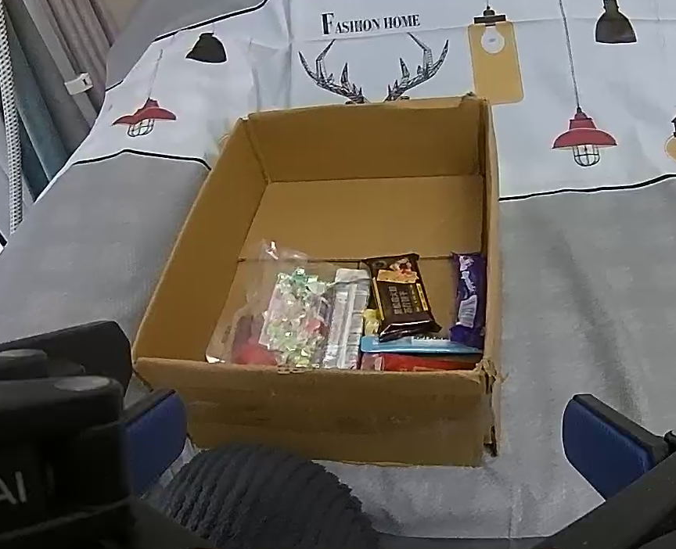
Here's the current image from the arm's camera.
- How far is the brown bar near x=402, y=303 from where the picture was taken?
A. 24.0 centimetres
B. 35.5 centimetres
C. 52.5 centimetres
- C. 52.5 centimetres
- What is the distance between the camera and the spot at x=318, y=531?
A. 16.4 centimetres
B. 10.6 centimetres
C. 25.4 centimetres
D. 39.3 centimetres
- D. 39.3 centimetres
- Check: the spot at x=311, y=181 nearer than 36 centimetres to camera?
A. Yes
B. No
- B. No
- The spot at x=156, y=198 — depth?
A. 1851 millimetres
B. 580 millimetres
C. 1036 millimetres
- B. 580 millimetres
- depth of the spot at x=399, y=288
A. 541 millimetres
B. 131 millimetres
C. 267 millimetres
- A. 541 millimetres
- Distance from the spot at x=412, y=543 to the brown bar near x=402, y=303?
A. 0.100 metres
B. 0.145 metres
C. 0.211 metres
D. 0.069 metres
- C. 0.211 metres
